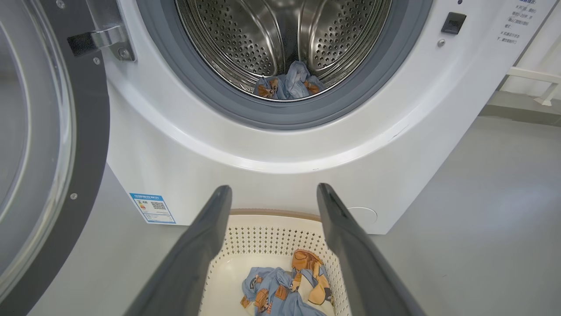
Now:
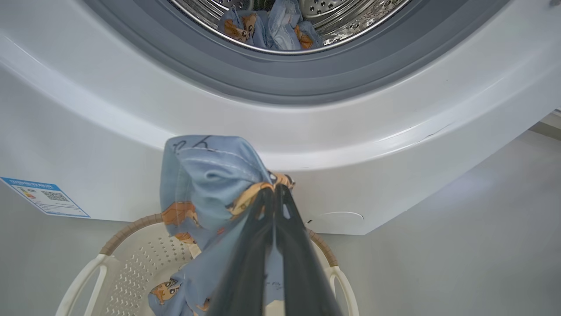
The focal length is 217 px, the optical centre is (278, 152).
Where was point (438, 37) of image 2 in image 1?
[373, 78]
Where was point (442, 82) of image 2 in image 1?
[390, 102]
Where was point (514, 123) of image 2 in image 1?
[459, 119]
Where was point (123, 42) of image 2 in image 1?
[210, 107]
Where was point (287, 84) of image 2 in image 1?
[294, 117]
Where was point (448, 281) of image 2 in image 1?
[479, 278]
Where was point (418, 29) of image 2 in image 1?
[363, 76]
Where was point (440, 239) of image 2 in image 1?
[468, 240]
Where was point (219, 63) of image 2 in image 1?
[256, 111]
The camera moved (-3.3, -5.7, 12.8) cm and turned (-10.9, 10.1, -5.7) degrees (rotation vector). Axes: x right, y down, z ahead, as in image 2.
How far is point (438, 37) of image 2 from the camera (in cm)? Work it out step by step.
In image 1: (373, 78)
Lens distortion: too large to triangulate
Depth by eye ≈ 16.1 cm
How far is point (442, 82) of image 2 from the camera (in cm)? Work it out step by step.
In image 1: (390, 102)
Lens distortion: small
Without the rotation = (390, 102) rotated by (10.9, -10.1, 5.7) degrees = (356, 71)
Disparity in x = 356 − 442 = -86 px
Pixels from centre = 356 − 278 = 78 px
Depth = (focal length × move right − pixels from centre × move ahead) ÷ disparity = (217 × (-3.3) − 78 × 12.8) ÷ (-86) = (-716.1 − 998.4) ÷ (-86) = -1714.5 ÷ (-86) = 19.9 cm
